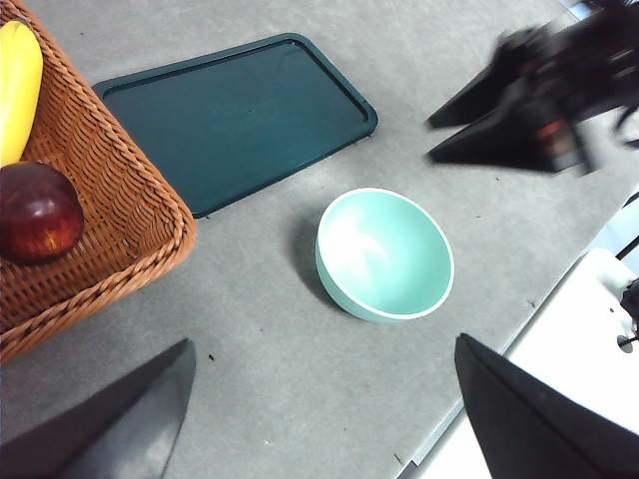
In this image, the tray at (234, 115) sits on the gripper's left.
The plum lies roughly 24.4 cm from the fingertips.
The tray lies ahead of the gripper tips, along the gripper axis, by 36.9 cm.
